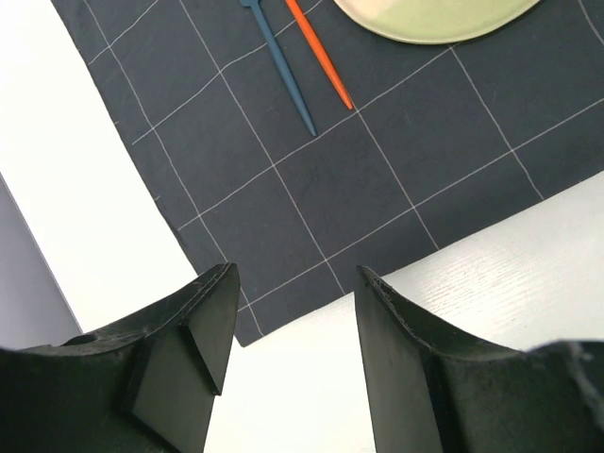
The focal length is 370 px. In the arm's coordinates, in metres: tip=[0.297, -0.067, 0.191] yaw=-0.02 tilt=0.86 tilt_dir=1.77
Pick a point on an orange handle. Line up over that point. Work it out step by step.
Orange handle: at (311, 37)
Going straight down, the gripper lands at: (352, 238)
Error right in the picture ≈ -0.037 m
Error up in the picture ≈ 0.172 m
Picture right, in the arm's axes = (cos(yaw), sin(yaw)) = (cos(-0.02), sin(-0.02)) = (1.000, -0.020)
Picture up, in the arm's axes = (-sin(yaw), cos(yaw)) = (0.020, 1.000)
Move = error right × picture right + error up × picture up = -0.037 × (1.000, -0.020) + 0.172 × (0.020, 1.000) = (-0.034, 0.173) m
Target = tip + move = (0.297, -0.067) + (-0.034, 0.173) = (0.263, 0.106) m
Length of the move = √((-0.034)² + 0.173²) = 0.176 m
Lined up already (within 0.02 m)? 0.176 ≥ 0.02, so no
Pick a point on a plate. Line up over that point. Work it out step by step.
Plate: at (408, 21)
Going straight down, the gripper lands at: (352, 238)
Error right in the picture ≈ 0.042 m
Error up in the picture ≈ 0.177 m
Picture right, in the arm's axes = (cos(yaw), sin(yaw)) = (cos(-0.02), sin(-0.02)) = (1.000, -0.020)
Picture up, in the arm's axes = (-sin(yaw), cos(yaw)) = (0.020, 1.000)
Move = error right × picture right + error up × picture up = 0.042 × (1.000, -0.020) + 0.177 × (0.020, 1.000) = (0.046, 0.176) m
Target = tip + move = (0.297, -0.067) + (0.046, 0.176) = (0.343, 0.109) m
Length of the move = √(0.046² + 0.176²) = 0.182 m
Lined up already (within 0.02 m)? 0.182 ≥ 0.02, so no
